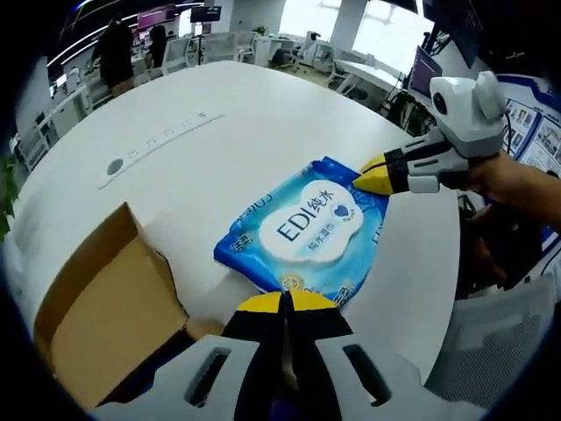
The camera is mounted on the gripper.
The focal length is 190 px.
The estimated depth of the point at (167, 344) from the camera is 6.3 cm.
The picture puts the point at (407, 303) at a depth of 18.0 cm.
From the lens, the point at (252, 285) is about 17.2 cm away.
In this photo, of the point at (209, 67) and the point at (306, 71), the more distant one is the point at (306, 71).
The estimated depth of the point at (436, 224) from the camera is 27.0 cm.
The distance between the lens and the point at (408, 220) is 26.0 cm.
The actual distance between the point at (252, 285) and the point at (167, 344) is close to 11.3 cm.
